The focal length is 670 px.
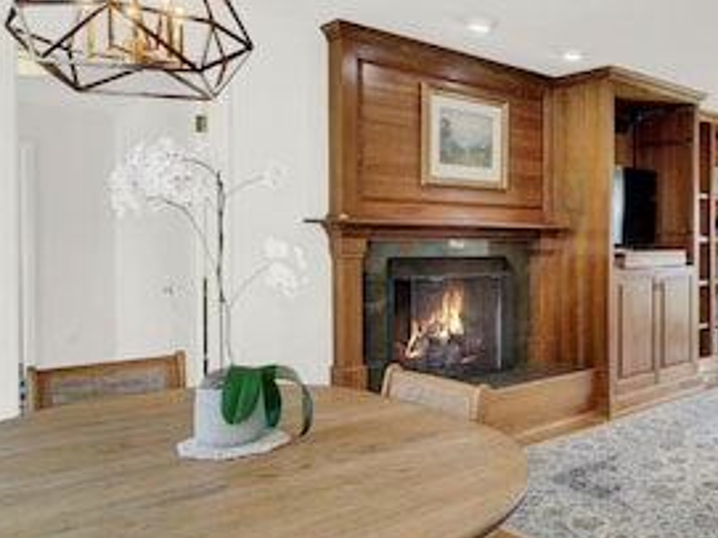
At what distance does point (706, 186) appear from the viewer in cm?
536

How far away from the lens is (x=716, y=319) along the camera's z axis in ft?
18.9

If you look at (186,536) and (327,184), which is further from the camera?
(327,184)

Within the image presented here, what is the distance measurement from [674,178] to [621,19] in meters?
2.23

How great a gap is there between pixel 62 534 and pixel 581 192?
381 centimetres

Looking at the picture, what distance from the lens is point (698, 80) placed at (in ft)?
14.3

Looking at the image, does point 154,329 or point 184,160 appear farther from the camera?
point 154,329

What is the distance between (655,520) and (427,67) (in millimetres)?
2695

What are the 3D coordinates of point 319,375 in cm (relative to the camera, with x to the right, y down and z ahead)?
(-15, 55, 371)

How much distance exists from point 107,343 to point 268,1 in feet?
9.62

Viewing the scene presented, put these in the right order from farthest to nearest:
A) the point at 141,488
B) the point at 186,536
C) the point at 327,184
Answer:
the point at 327,184 → the point at 141,488 → the point at 186,536

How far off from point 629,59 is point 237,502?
3.69m

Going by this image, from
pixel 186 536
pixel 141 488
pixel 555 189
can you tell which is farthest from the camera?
pixel 555 189

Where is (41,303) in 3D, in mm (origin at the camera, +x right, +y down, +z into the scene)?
(-1961, 212, 5099)

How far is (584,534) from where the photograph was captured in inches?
104

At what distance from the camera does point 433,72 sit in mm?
3929

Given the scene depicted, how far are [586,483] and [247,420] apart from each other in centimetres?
222

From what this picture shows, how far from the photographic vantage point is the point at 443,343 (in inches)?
170

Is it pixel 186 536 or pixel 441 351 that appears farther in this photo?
pixel 441 351

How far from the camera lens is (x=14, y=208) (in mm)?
3108

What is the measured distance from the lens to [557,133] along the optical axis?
449 cm

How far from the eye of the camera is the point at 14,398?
3138mm

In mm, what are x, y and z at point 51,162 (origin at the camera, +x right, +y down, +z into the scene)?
(-1930, -722, 5143)
